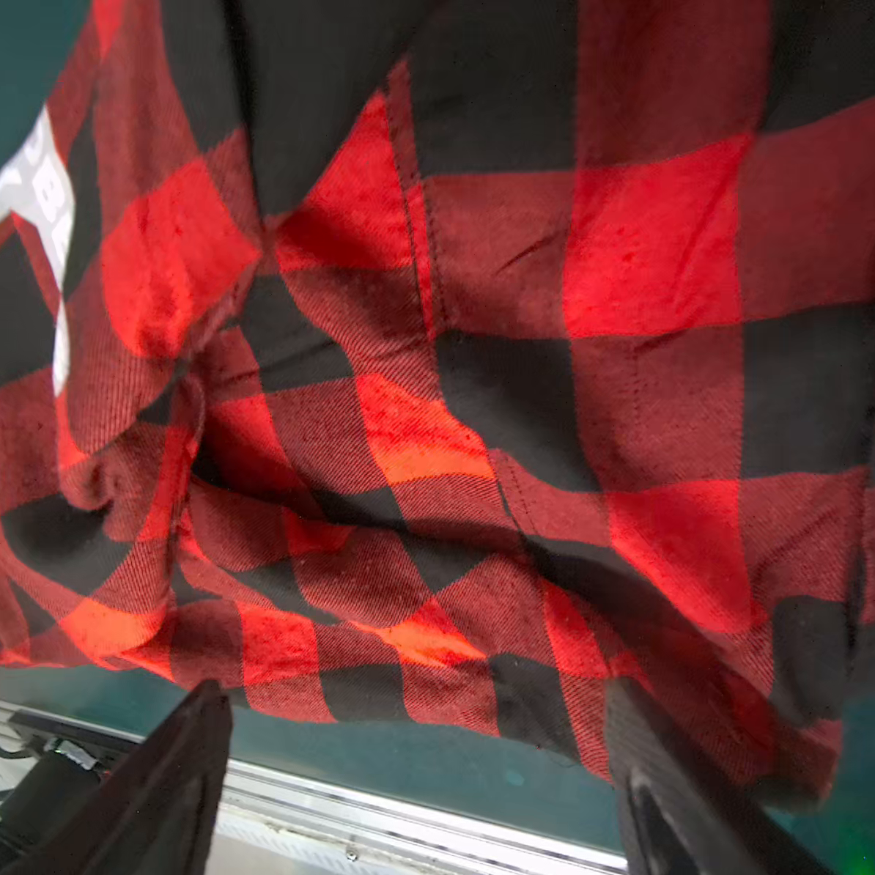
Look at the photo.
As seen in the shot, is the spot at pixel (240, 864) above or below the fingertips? below
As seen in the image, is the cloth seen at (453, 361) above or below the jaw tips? above
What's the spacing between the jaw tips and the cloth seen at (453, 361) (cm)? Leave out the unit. 8
